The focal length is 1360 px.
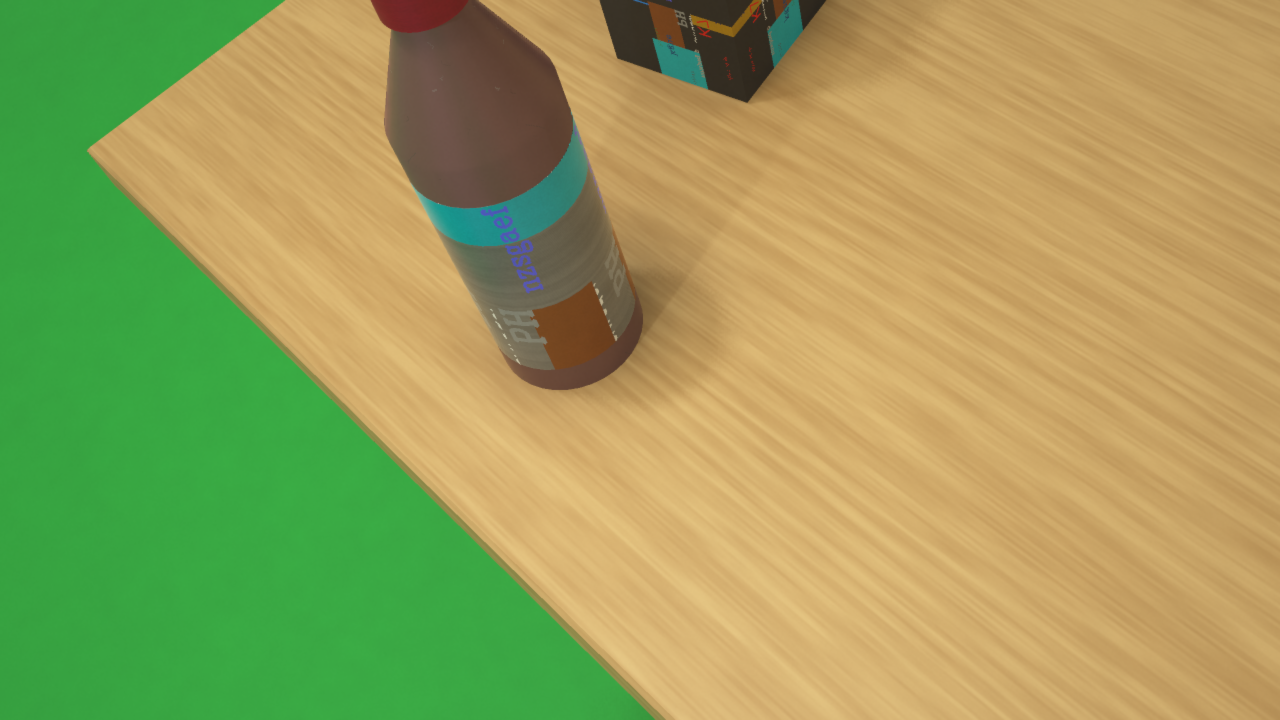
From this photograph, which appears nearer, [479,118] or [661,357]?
[479,118]

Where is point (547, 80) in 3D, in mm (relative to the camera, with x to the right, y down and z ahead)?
(-30, -89, 434)

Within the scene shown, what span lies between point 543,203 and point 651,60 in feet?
0.618

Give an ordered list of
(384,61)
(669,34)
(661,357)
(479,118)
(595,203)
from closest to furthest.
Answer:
1. (479,118)
2. (595,203)
3. (661,357)
4. (669,34)
5. (384,61)

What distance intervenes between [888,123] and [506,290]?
194mm

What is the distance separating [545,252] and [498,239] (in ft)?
0.061

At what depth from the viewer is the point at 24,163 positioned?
214.4 centimetres

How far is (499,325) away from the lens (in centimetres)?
50.6

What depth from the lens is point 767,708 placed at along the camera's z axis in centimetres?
44.7

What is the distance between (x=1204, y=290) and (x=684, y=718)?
0.803ft

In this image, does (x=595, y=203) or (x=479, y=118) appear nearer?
(x=479, y=118)

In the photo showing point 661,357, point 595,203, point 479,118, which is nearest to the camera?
point 479,118

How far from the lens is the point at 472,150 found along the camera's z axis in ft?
1.391

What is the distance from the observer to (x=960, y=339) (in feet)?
1.671

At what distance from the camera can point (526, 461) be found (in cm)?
52.0

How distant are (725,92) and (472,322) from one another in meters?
0.153

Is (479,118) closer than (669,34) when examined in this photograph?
Yes

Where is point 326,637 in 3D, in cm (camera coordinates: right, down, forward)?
(-36.1, 31.9, 156.6)

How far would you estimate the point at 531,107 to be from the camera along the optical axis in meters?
0.427

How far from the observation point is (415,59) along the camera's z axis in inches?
16.14

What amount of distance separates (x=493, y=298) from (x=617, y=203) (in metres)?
0.112

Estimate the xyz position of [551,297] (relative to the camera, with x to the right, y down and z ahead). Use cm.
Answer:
(-3.2, -2.2, 48.6)

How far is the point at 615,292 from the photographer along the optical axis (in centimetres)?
50.9
